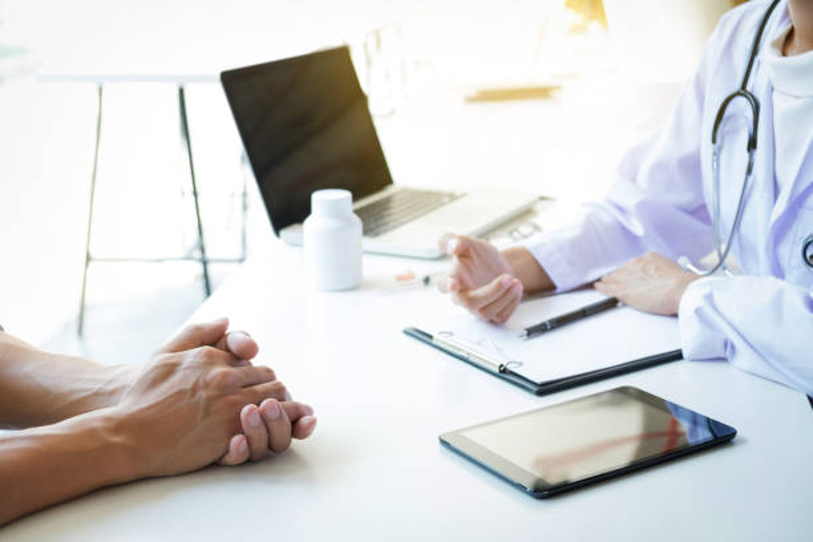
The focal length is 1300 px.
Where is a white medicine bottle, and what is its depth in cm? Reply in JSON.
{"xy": [332, 241], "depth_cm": 123.8}
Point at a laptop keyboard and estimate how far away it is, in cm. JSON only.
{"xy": [400, 209], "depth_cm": 148.4}
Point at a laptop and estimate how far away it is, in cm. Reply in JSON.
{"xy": [343, 153], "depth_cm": 152.0}
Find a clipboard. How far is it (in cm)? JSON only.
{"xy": [569, 335], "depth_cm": 114.5}
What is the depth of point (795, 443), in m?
0.97
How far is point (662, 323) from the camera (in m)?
1.17
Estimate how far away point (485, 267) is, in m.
1.25
